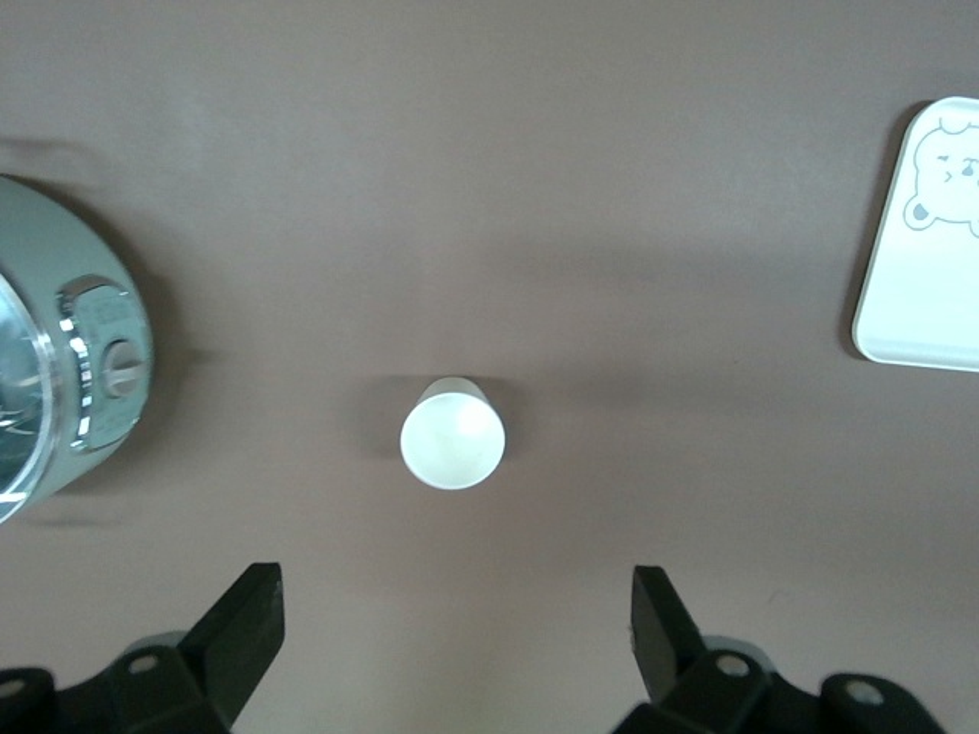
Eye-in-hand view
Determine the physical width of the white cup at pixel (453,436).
Close to 7.7cm.
